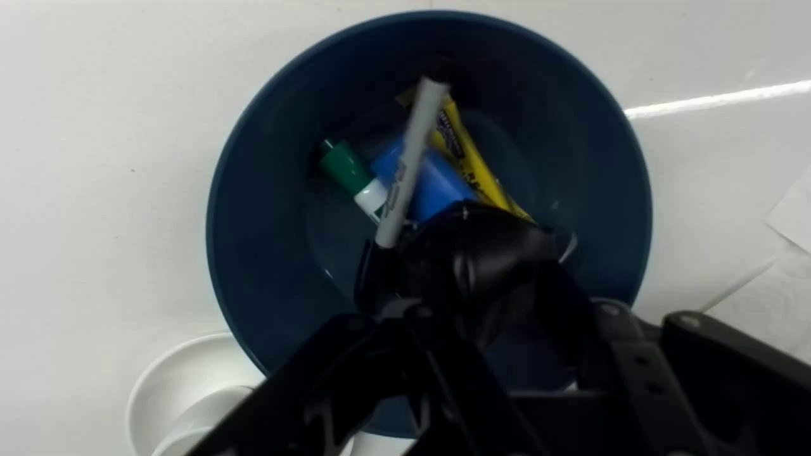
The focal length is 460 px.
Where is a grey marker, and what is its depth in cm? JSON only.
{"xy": [409, 164], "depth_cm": 20.1}
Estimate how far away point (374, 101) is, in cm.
21.2
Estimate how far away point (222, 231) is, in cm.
18.0
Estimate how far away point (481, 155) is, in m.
0.23
